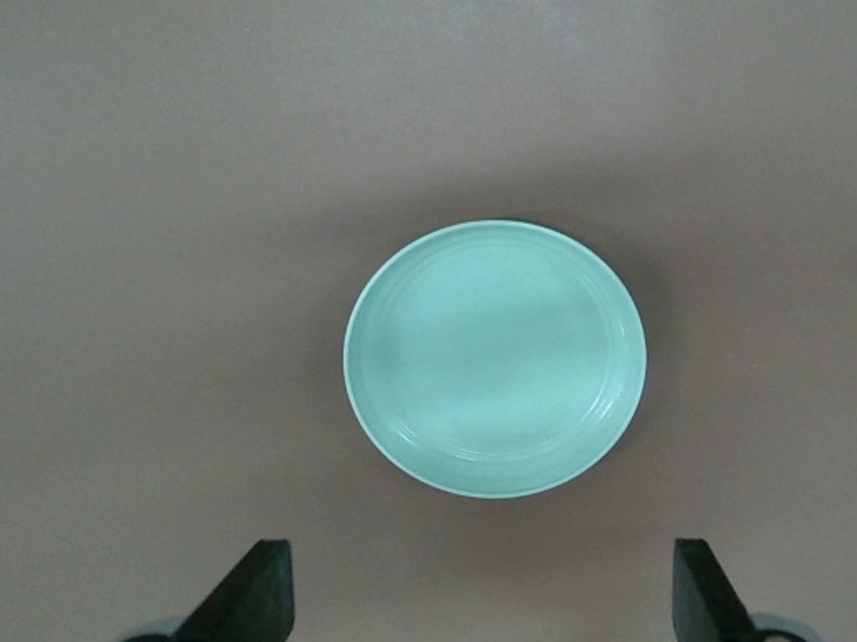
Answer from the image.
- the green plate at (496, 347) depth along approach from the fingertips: 0.279 metres
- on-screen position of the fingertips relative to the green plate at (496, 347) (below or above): Below
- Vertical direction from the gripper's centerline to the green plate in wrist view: Up
